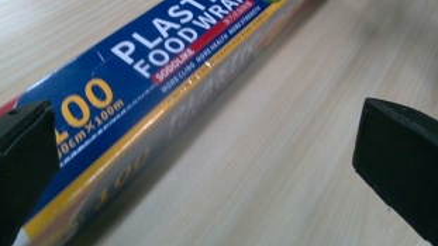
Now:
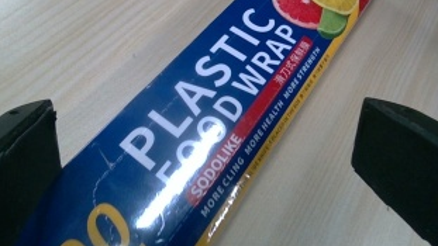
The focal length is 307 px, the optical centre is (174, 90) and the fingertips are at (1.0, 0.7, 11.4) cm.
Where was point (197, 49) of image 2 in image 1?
[171, 2]
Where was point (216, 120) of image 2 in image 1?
[178, 41]
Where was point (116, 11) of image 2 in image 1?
out of view
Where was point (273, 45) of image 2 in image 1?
[226, 2]
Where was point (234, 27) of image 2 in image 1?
out of view
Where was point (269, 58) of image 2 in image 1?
[221, 9]
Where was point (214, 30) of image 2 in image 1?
out of view
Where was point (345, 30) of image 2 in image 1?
out of view
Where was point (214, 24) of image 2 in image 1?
out of view
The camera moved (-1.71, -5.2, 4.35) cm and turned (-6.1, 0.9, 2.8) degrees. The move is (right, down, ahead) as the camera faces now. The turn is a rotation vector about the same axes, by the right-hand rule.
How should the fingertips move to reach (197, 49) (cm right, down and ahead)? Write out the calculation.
Match in image 1: (171, 2)
Lens distortion: small
Without the rotation = (171, 2) rotated by (6.1, -0.9, -2.8) degrees = (161, -34)
Disparity in y = -34 - 49 = -83 px
Pixels from centre = -34 - 90 = -124 px
Depth = (focal length × move down - pixels from centre × move ahead) / disparity = (307 × (-5.2) - (-124) × 4.35) / (-83) = (-1596.4 - (-539.4)) / (-83) = -1057 / (-83) = 12.7 cm
Right of the camera = (x - centre x) × depth / focal length = (197 - 174) × 12.7 / 307 = 1.0 cm
Down from the camera = (y - centre y) × depth / focal length = (49 - 90) × 12.7 / 307 = -1.7 cm
Offset = (right, down, depth) - fingertips = (1.0, -1.7, 12.7) - (1.0, 0.7, 11.4) = (0.0, -2.4, 1.3) cm
Between the fingers? no
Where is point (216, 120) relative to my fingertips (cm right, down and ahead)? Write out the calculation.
Match in image 1: (178, 41)
Lens distortion: small
Without the rotation = (178, 41) rotated by (6.1, -0.9, -2.8) degrees = (170, 7)
Disparity in y = 7 - 120 = -113 px
Pixels from centre = 7 - 90 = -83 px
Depth = (focal length × move down - pixels from centre × move ahead) / disparity = (307 × (-5.2) - (-83) × 4.35) / (-113) = (-1596.4 - (-361.05)) / (-113) = -1235.35 / (-113) = 10.9 cm
Right of the camera = (x - centre x) × depth / focal length = (216 - 174) × 10.9 / 307 = 1.5 cm
Down from the camera = (y - centre y) × depth / focal length = (120 - 90) × 10.9 / 307 = 1.1 cm
Offset = (right, down, depth) - fingertips = (1.5, 1.1, 10.9) - (1.0, 0.7, 11.4) = (0.5, 0.4, -0.5) cm
Between the fingers? yes
